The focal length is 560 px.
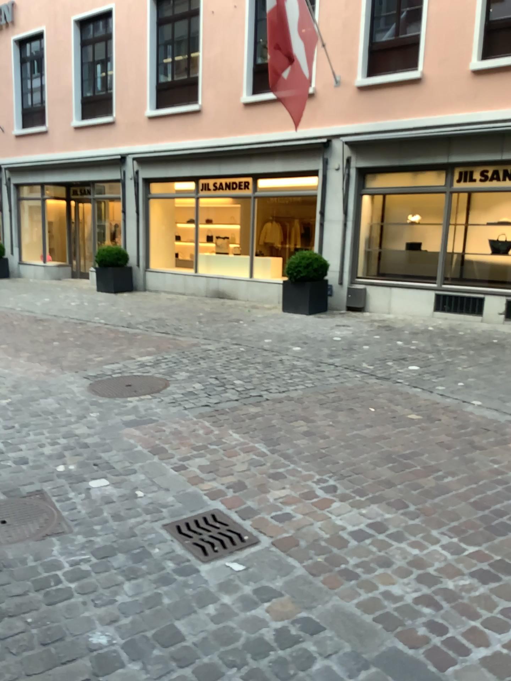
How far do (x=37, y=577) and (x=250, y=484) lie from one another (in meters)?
1.25

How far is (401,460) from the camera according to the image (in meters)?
3.46

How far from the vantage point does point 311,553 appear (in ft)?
7.99

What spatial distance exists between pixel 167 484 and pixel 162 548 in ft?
2.23

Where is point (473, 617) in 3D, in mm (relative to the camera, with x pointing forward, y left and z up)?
(2027, -787, -1021)

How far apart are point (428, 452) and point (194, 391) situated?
85.2 inches

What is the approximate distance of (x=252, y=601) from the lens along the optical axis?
210cm

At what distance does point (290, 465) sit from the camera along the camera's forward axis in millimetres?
3398

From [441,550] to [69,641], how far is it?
5.08 feet

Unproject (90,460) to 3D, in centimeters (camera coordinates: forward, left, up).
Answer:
(343, 100, -77)

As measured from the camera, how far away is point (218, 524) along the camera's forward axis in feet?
8.82

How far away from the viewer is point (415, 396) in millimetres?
4891

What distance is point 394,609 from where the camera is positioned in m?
2.06

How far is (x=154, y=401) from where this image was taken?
4.67 meters

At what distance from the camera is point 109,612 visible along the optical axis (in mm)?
2023

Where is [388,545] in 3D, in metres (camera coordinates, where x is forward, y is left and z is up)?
(2.50, -0.59, -0.94)
